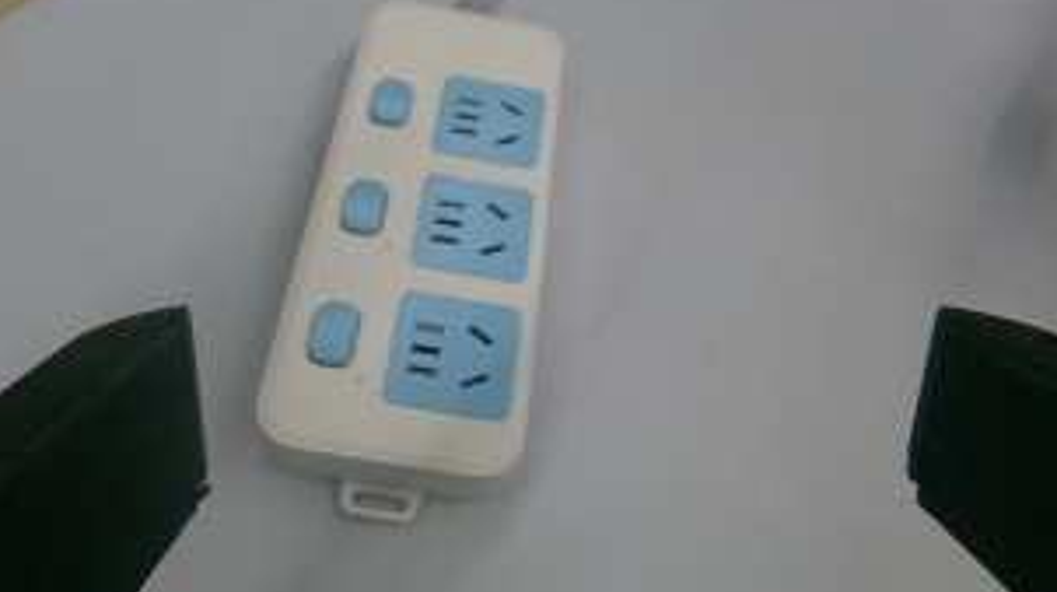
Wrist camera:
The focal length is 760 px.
Say the blue switch button at pixel (334, 320) is blown leftward. Does it drift toward the edge or the middle of the image?
(1) the middle (2) the edge

(2)

Would the centre of the photo get closer to the blue switch button at pixel (334, 320) if the blue switch button at pixel (334, 320) were nudged slightly leftward?
(1) no (2) yes

(1)

